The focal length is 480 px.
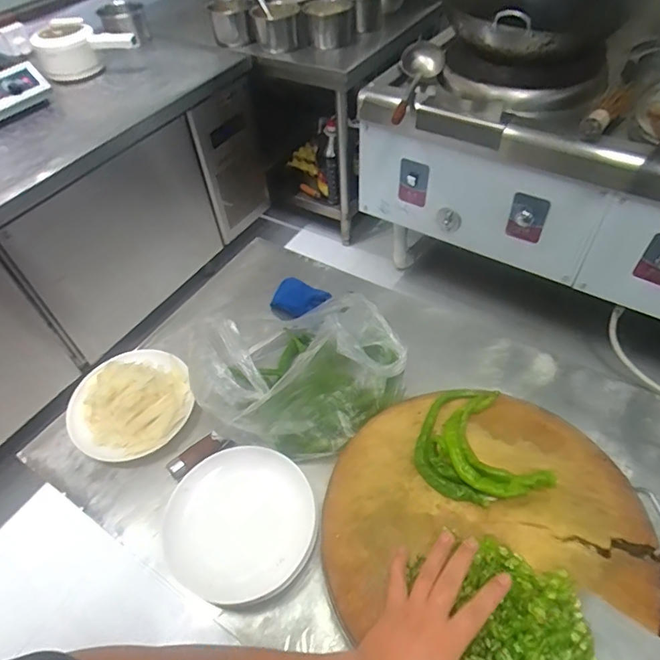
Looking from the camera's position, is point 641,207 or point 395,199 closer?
point 641,207

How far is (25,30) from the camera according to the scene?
2000mm

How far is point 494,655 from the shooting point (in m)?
0.460

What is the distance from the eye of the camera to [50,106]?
6.109 feet

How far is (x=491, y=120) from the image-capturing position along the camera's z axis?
1.298 meters

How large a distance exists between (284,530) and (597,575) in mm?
360

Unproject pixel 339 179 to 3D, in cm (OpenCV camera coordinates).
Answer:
(4.1, -63.9, 205.0)

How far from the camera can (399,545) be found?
1.794 feet

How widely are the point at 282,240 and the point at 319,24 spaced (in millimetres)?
916

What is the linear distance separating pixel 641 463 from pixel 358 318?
1.427ft

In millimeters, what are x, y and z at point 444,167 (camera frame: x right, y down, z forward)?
(347, -493, 1464)

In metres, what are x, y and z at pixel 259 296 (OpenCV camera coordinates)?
(-0.145, -0.069, 0.993)

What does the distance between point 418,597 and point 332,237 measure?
1.935m

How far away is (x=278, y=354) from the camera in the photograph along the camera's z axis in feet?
2.748

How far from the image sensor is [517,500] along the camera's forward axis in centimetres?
57.7

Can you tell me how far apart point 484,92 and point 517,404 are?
1274 millimetres

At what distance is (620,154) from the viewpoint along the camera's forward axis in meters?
1.212

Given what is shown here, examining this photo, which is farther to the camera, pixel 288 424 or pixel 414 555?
pixel 288 424

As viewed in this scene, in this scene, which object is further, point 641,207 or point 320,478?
point 641,207

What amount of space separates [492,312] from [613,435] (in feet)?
4.275

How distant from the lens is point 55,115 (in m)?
1.956

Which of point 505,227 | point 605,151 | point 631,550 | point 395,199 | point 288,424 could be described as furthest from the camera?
point 395,199

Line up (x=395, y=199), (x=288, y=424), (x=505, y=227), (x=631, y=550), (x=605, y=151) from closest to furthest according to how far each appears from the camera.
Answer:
(x=631, y=550) → (x=288, y=424) → (x=605, y=151) → (x=505, y=227) → (x=395, y=199)
